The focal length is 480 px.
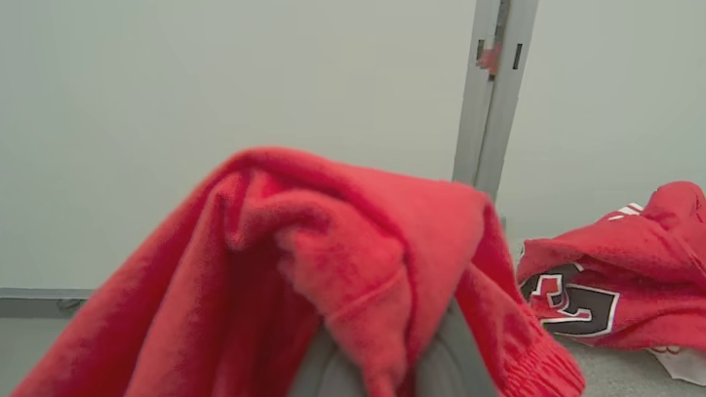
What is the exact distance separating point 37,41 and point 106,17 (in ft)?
0.343

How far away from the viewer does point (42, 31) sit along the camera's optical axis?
662 mm

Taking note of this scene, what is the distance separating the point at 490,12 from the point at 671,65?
0.291 meters

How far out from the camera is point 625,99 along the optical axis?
71.3 cm

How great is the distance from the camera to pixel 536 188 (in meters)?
0.780

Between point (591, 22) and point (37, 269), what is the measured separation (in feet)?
3.151

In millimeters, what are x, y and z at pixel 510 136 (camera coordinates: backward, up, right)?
(-740, 99, 249)

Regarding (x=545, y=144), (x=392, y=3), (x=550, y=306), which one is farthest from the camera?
(x=545, y=144)

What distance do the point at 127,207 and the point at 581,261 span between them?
0.686 m

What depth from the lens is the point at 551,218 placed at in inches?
31.63

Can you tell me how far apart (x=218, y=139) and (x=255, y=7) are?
19.6 cm

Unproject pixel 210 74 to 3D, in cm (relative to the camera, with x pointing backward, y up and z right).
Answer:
(-69.2, 17.4, -20.0)

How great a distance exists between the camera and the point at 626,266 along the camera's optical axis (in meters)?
0.310

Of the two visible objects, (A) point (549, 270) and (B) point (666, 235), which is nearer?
(B) point (666, 235)

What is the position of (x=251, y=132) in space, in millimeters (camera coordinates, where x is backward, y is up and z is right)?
(-727, 99, -151)

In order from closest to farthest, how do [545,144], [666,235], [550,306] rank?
[666,235], [550,306], [545,144]

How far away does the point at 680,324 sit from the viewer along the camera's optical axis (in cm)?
28.9

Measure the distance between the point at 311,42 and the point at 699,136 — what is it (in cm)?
63.0

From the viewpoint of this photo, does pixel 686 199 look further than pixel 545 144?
No

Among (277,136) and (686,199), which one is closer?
(686,199)

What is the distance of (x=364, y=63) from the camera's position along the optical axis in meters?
0.692

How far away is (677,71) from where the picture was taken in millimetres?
691

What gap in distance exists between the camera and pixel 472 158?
0.760 metres
